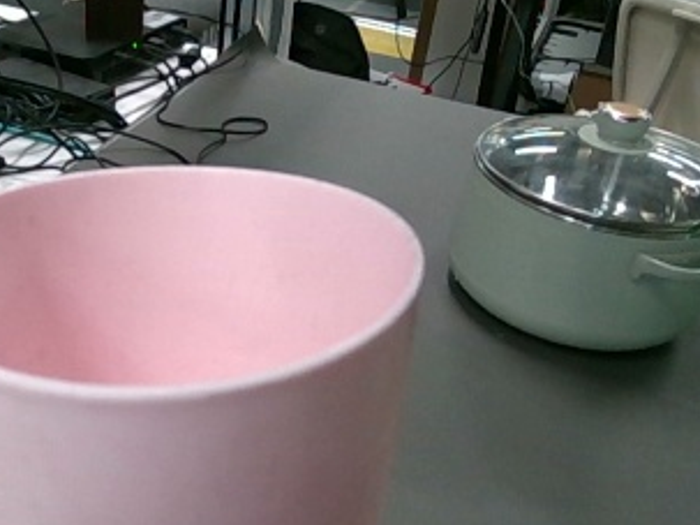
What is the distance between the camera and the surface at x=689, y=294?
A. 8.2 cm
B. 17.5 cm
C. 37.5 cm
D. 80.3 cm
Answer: D
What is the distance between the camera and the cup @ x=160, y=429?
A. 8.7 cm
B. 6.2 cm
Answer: A
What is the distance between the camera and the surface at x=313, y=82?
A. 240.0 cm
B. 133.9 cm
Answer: B
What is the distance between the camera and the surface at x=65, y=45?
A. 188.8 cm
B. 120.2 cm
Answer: B
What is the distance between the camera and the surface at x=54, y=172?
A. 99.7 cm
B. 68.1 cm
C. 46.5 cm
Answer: A
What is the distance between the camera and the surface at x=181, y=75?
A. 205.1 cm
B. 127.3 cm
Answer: B
